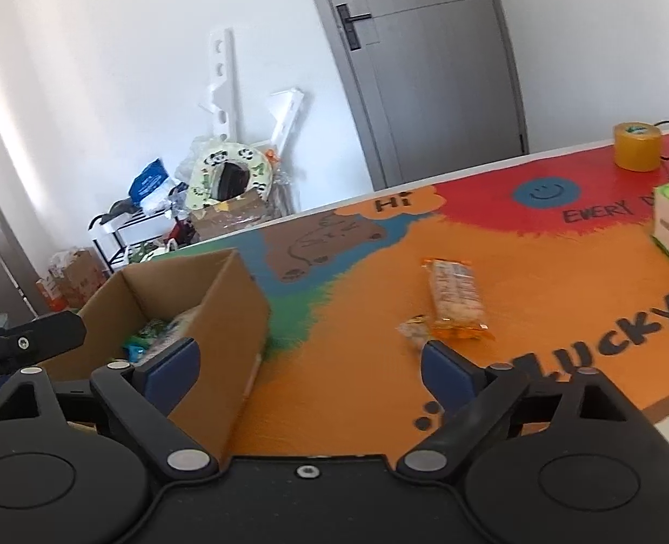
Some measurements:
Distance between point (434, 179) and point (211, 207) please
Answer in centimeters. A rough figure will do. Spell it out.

One hundred thirty-six centimetres

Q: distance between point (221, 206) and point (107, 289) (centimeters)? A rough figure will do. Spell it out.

One hundred forty-four centimetres

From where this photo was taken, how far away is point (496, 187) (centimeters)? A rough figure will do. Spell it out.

Fifty-one centimetres

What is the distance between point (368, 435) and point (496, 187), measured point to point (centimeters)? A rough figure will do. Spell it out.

Thirty-nine centimetres

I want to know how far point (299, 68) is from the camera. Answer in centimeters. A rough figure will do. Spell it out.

One hundred seventy-two centimetres

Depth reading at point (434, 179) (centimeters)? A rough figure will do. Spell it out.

Fifty-nine centimetres

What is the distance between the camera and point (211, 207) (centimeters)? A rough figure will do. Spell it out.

One hundred seventy-four centimetres

